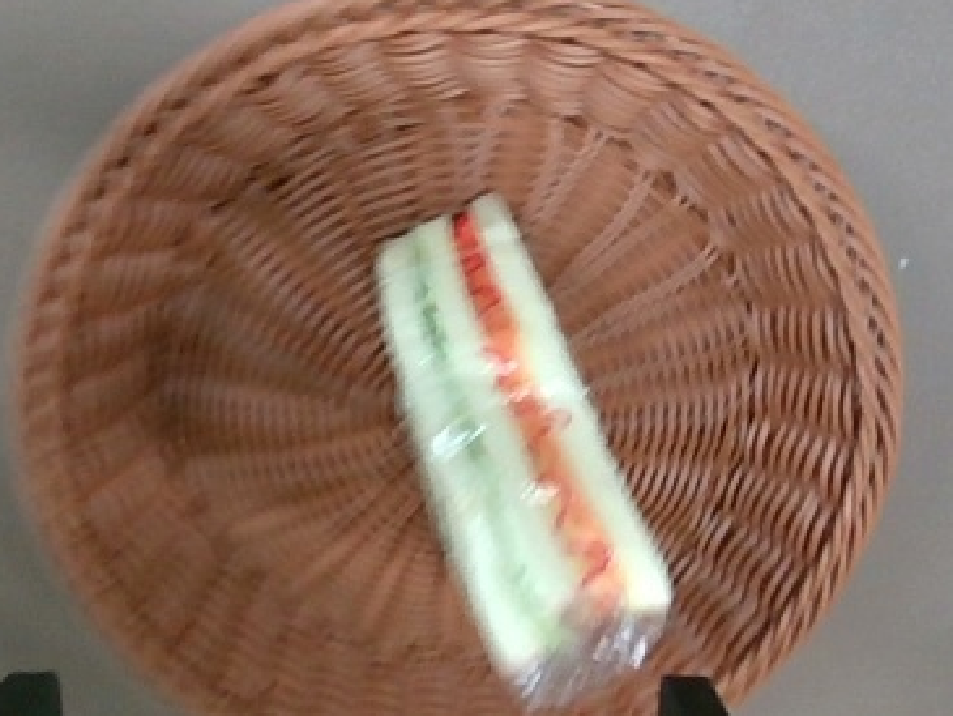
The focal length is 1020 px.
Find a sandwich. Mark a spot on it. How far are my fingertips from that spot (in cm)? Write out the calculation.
Where the fingertips would meet: at (368, 691), depth ~ 16.3 cm
Sandwich: at (518, 469), depth ~ 28.9 cm
Forward = object depth - fingertip depth = 28.9 - 16.3 = 12.6 cm
Right of the fingertips ~ 3.3 cm
Down from the fingertips ~ -2.3 cm
Straight-line distance = sqrt(forward**2 + right**2 + down**2) = sqrt(12.6**2 + 3.3**2 + (-2.3)**2) = 13.2 cm
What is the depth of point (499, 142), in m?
0.342
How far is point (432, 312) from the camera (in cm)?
32.2
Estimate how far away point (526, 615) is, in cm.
27.1
